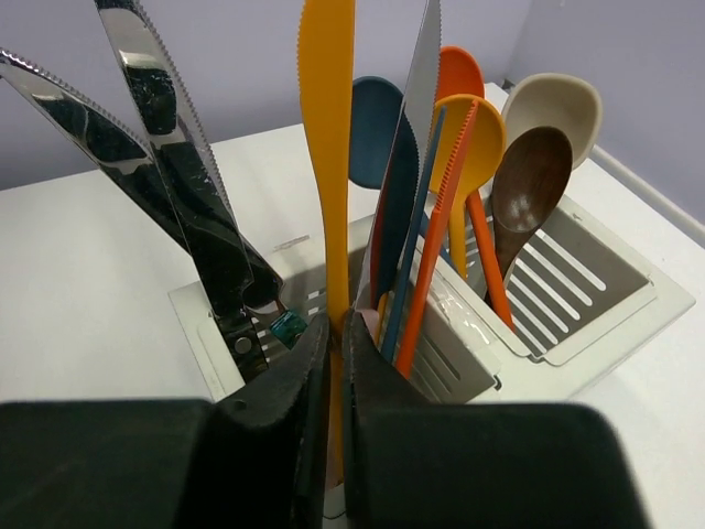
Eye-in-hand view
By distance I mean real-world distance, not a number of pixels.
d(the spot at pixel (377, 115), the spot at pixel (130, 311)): 224 millimeters.
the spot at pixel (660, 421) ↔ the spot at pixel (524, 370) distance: 126 millimeters.
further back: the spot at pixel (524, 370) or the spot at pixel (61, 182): The spot at pixel (61, 182).
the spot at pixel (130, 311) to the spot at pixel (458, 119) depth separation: 122 millimeters.
